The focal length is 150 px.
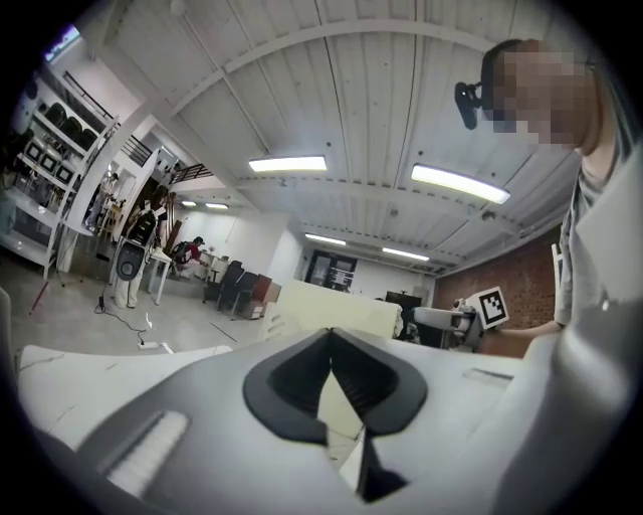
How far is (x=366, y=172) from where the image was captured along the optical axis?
6.625 ft

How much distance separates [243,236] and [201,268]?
1526 mm

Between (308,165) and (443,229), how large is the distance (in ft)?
9.40

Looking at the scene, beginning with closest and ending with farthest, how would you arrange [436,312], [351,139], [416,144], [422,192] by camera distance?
[436,312] < [416,144] < [351,139] < [422,192]

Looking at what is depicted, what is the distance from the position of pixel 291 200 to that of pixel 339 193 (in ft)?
4.94

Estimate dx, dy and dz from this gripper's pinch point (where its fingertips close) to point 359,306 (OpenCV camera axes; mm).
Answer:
(56, 36, 150)

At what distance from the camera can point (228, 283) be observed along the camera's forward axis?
3049 mm

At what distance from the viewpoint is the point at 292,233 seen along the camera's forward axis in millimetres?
4267

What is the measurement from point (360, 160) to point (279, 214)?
9.084ft

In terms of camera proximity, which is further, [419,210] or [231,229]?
[231,229]

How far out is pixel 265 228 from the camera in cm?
396.0

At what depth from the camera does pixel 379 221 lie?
322.4 centimetres

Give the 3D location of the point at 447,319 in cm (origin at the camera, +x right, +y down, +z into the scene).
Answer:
(20.7, 10.5, 20.0)

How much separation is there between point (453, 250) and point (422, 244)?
2.875 ft

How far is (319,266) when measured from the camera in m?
4.90

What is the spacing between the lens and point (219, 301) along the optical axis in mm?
2666

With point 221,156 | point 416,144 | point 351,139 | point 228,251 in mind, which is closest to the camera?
point 416,144

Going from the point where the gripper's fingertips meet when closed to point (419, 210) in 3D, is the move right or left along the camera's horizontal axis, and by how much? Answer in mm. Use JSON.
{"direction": "right", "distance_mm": 1724}

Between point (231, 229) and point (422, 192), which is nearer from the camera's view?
point (422, 192)

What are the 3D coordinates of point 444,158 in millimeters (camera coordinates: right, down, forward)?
(1433, -1162, 1316)

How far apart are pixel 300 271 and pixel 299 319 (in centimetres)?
462.2

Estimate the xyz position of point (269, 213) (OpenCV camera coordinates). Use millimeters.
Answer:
(-1526, -1220, 4091)

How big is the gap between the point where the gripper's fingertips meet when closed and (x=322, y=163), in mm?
1875

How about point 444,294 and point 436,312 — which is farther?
point 444,294

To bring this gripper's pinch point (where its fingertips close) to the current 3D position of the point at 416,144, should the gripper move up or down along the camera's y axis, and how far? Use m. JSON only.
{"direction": "up", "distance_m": 1.329}

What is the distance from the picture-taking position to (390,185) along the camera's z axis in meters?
2.10

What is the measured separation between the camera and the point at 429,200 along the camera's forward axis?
1.96 metres
